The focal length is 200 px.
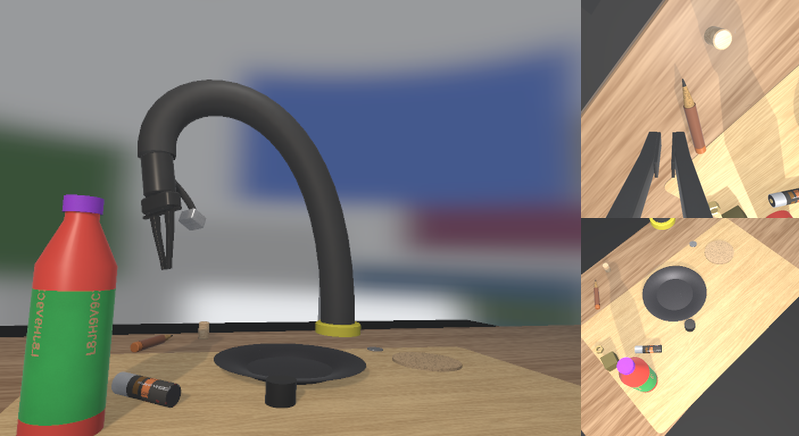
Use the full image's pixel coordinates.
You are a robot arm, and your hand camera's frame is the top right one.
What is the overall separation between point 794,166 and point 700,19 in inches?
10.81

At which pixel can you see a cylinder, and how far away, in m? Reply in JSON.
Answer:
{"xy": [718, 37], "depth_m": 0.173}

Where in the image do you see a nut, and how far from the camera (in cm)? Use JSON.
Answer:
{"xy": [715, 207], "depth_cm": 31.5}

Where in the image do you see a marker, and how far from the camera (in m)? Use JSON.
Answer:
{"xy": [693, 121], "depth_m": 0.224}

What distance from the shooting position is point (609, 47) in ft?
2.528

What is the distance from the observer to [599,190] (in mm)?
257

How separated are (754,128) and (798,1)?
0.493ft

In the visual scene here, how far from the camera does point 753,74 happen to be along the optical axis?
0.232 metres

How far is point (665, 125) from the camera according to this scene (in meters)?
0.235

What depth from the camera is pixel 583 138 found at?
217 millimetres

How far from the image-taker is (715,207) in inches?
12.40

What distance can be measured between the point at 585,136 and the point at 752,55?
0.207 metres

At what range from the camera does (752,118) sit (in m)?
0.261

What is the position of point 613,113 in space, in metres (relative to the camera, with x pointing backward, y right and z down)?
(-0.211, -0.085, 0.005)

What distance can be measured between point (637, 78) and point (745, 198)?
0.272 metres

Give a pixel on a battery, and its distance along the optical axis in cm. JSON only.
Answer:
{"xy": [790, 196], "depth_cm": 33.8}

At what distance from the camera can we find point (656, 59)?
19.6 cm

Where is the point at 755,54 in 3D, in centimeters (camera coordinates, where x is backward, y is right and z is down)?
(-22.1, 7.1, -5.9)
